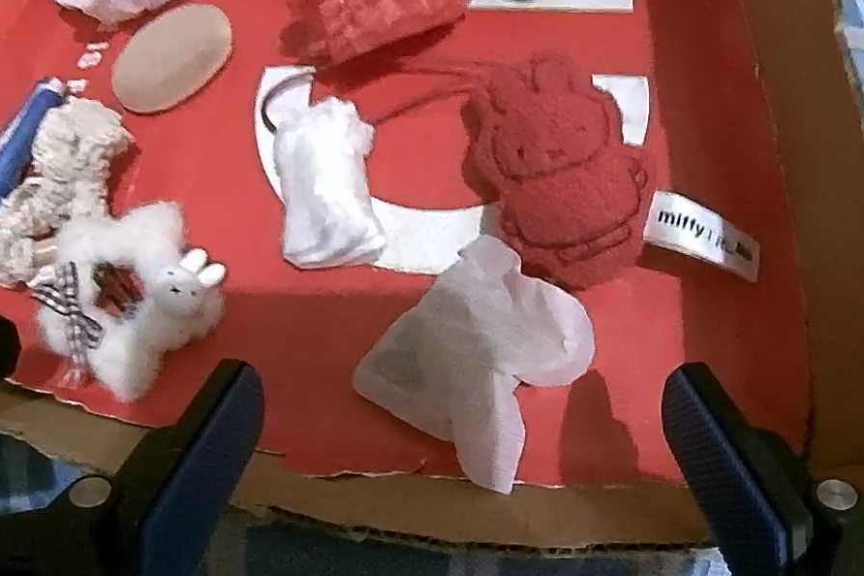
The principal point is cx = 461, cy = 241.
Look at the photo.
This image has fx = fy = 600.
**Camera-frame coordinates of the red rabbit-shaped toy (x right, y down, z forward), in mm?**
(29, -4, 148)

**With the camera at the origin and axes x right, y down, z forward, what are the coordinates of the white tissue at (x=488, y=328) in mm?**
(7, 29, 142)

